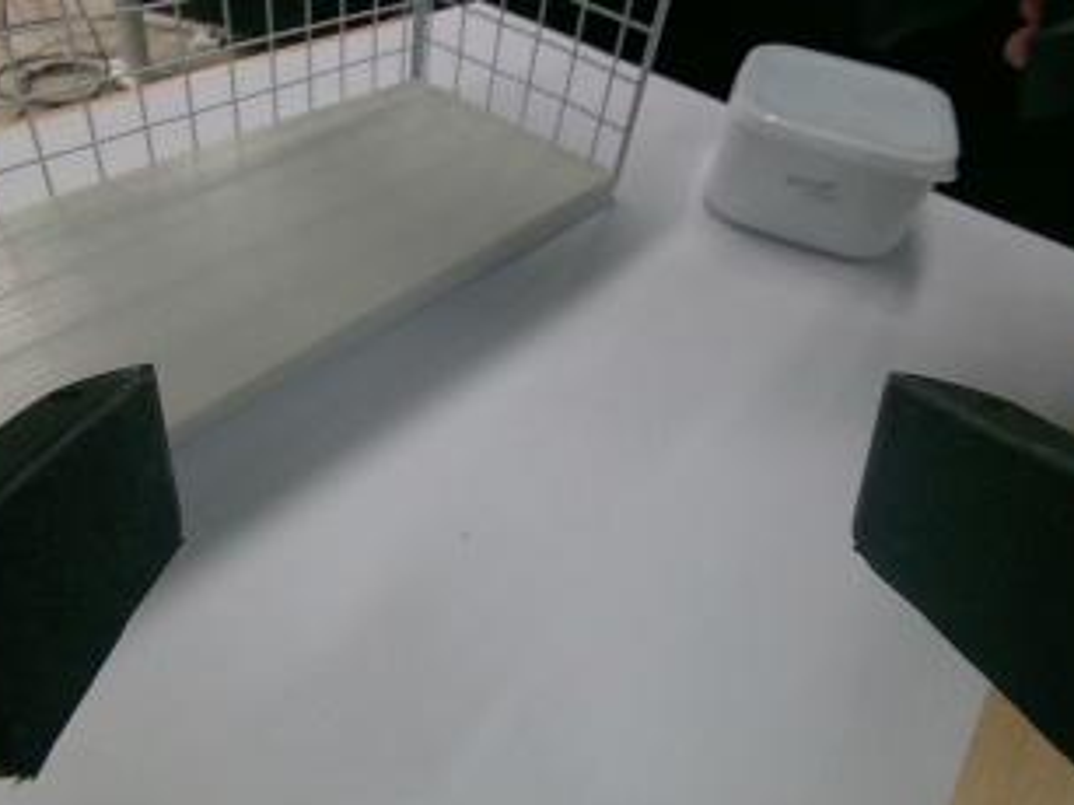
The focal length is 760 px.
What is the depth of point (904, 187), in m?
0.374
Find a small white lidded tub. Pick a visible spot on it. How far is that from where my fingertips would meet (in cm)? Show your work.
Where the fingertips would meet: at (533, 433), depth ≈ 11.2 cm
Small white lidded tub: at (830, 148), depth ≈ 37.1 cm
Forward = object depth - fingertip depth = 37.1 - 11.2 = 25.9 cm
Right of the fingertips ≈ 17.0 cm
Down from the fingertips ≈ -13.6 cm
Straight-line distance = √(forward² + right² + down²) = √(25.9² + 17.0² + (-13.6)²) = 33.8 cm
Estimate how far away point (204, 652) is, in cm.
21.6
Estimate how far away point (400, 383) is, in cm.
30.3
